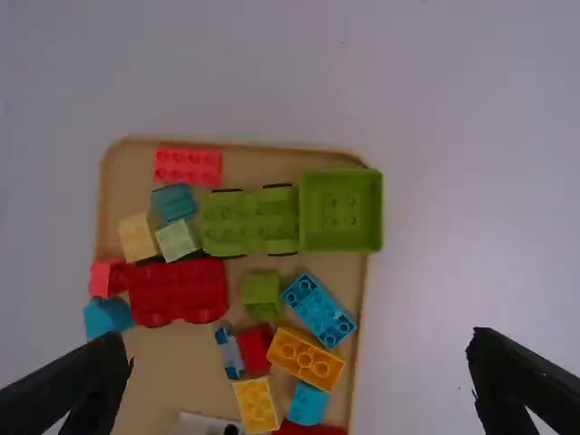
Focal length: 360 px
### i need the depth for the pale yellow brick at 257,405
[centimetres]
about 31.4 cm

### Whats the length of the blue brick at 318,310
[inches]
about 2.6 in

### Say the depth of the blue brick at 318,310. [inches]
about 11.9 in

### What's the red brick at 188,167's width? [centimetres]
about 3.3 cm

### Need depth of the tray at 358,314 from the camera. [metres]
about 0.318 m

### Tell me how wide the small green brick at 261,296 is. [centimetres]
about 3.5 cm

